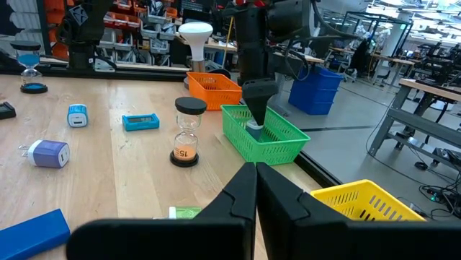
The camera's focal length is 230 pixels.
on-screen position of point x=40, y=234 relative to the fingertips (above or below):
below
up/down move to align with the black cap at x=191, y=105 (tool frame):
3 centimetres down
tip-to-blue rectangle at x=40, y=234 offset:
19 centimetres to the left / 11 centimetres down / 7 centimetres forward
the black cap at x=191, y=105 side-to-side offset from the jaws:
7 centimetres to the left
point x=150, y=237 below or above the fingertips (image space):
below
